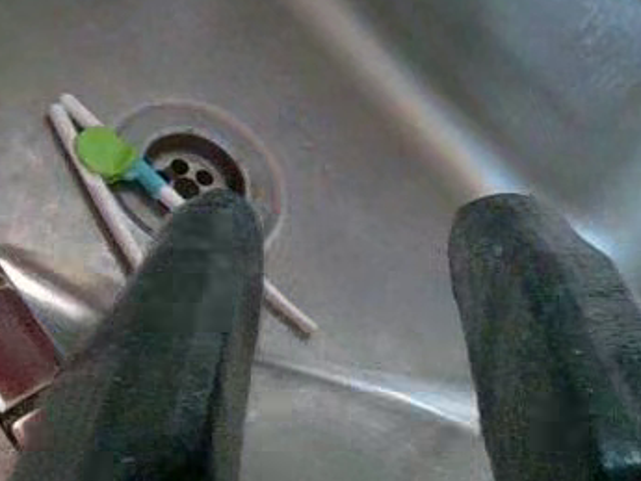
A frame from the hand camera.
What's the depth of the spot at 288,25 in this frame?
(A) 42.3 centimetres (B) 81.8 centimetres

A

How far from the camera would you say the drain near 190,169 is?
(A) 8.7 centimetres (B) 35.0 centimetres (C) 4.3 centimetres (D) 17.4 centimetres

B

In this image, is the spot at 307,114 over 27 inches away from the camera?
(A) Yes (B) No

B

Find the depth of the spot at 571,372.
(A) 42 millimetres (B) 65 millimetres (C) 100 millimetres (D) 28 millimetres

B

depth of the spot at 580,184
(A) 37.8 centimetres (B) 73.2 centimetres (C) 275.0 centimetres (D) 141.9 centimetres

A

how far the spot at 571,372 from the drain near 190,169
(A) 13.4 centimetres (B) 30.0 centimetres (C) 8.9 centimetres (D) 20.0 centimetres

B

